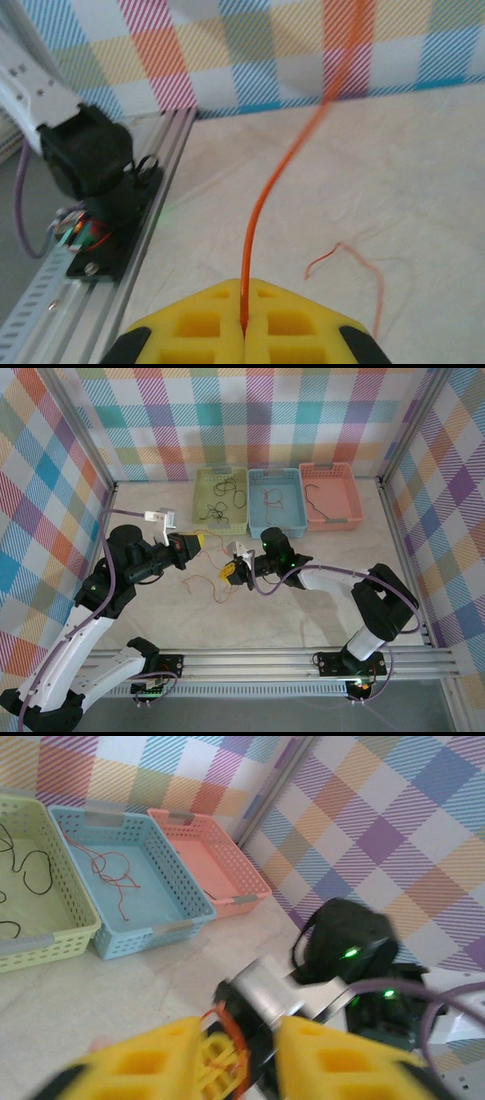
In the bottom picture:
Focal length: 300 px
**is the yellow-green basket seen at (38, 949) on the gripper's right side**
no

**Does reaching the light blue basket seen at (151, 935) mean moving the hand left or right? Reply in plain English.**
The light blue basket seen at (151, 935) is positioned to the gripper's left.

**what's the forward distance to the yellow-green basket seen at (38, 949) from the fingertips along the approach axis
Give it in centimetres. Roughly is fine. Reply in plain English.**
In the pointing direction, the distance still to close between the jaws and the yellow-green basket seen at (38, 949) is 26 cm.

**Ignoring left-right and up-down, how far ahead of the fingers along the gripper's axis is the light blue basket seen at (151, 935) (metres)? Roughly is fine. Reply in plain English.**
The approach-axis offset between the TCP and the light blue basket seen at (151, 935) is 0.33 m.

